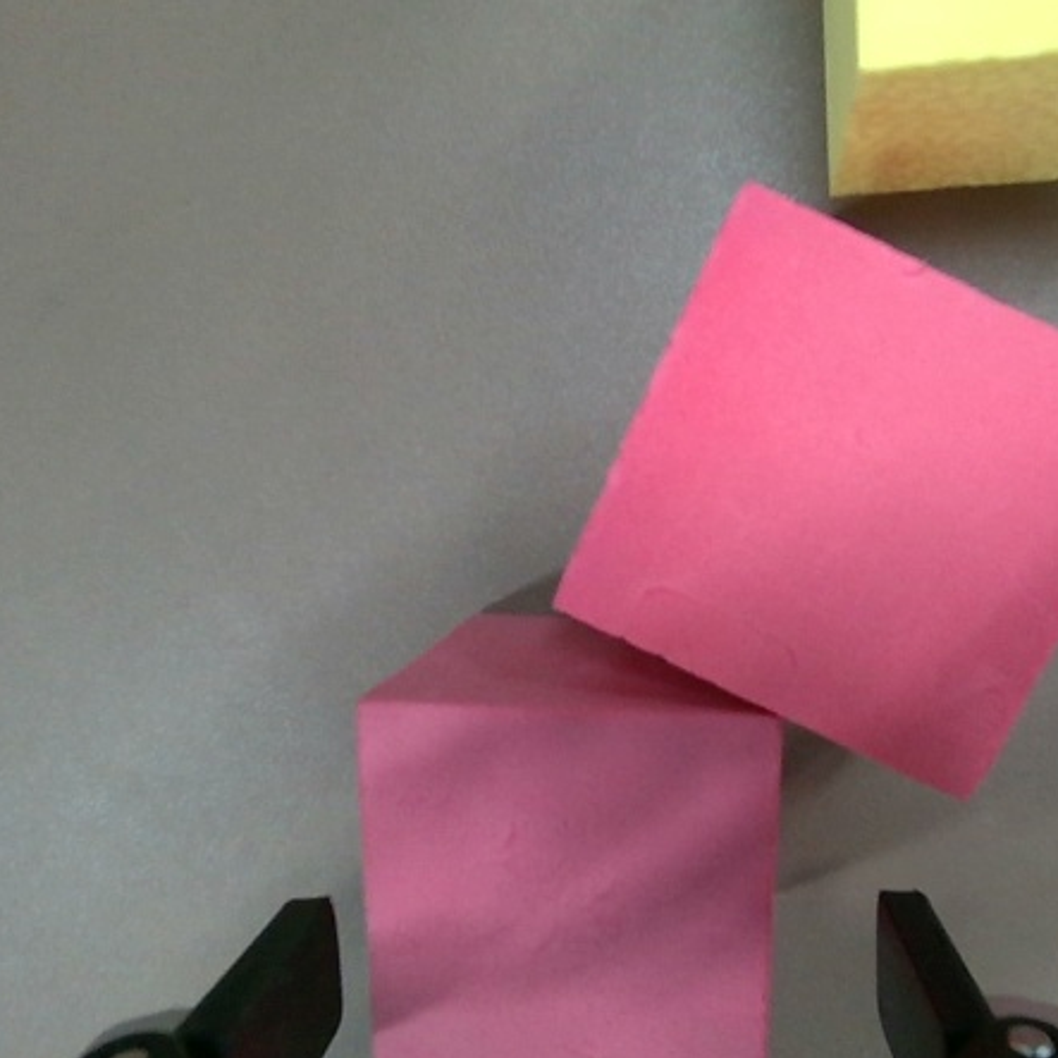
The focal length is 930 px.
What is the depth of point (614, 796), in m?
0.122
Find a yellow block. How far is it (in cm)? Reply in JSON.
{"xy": [954, 94], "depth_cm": 11.9}
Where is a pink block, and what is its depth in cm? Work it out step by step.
Location: (880, 478)
Edges: (771, 709), (973, 289)
Apparent size = sqrt((973 - 771)^2 + (709 - 289)^2) = 466 px
Physical size: about 5.7 cm
Distance = focal length * physical size / apparent size = 930 * 5.7 / 466 = 11.4 cm
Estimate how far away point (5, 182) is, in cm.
18.1
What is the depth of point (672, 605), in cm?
11.8
